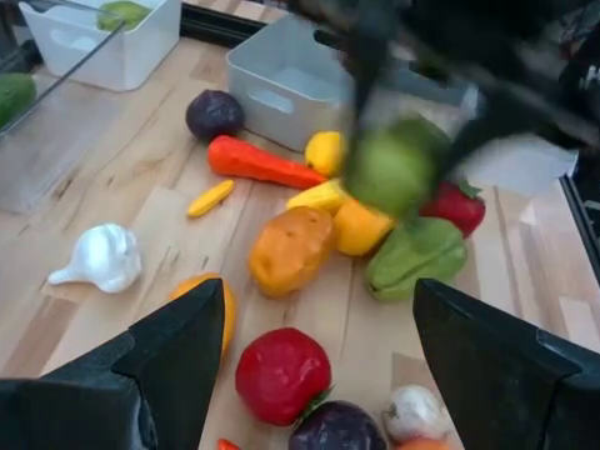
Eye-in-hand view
Comparing the surface at (89, 105) with the surface at (213, 301), the object at greater depth is the surface at (89, 105).
Along the camera's viewing axis, the surface at (481, 384) is 7.7cm out.
Along the camera's viewing axis, the surface at (265, 373) is 26.3cm out.
